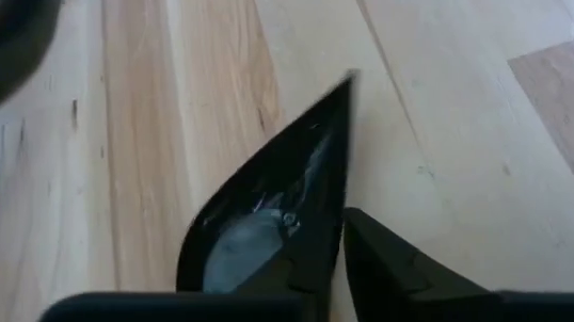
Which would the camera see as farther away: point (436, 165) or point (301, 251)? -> The more distant is point (436, 165).
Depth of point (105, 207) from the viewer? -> Depth: 143 mm.
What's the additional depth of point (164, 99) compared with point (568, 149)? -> 46 mm more distance.
